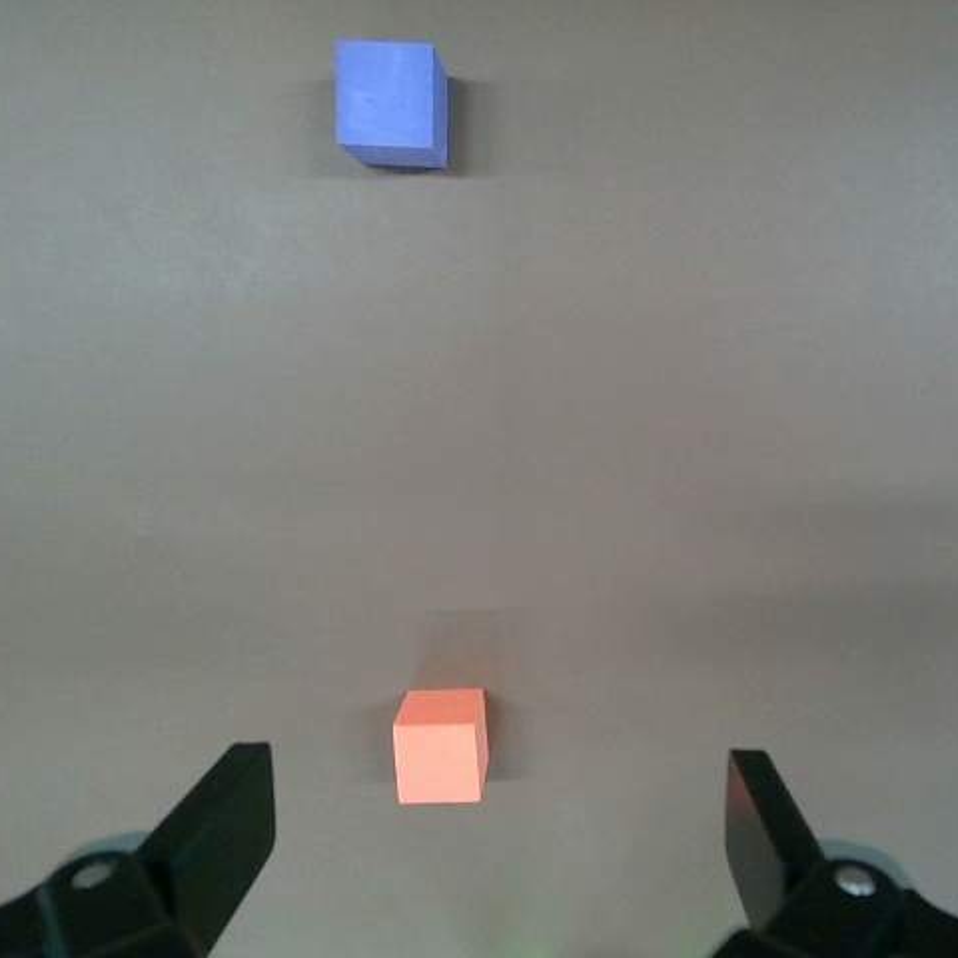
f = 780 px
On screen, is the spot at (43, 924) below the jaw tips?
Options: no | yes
yes
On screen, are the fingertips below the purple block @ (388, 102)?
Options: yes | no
yes
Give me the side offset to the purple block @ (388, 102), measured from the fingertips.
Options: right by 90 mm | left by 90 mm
left by 90 mm
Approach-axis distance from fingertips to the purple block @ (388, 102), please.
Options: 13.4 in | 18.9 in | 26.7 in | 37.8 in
13.4 in
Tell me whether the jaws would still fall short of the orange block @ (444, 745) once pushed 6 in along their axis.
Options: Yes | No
Yes
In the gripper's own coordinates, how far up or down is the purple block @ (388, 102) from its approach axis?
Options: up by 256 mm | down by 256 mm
up by 256 mm
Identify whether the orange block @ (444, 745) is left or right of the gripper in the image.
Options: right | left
left
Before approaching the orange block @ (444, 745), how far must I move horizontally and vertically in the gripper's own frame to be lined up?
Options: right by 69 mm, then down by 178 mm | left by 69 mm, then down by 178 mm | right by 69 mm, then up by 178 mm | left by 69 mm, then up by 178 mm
left by 69 mm, then down by 178 mm
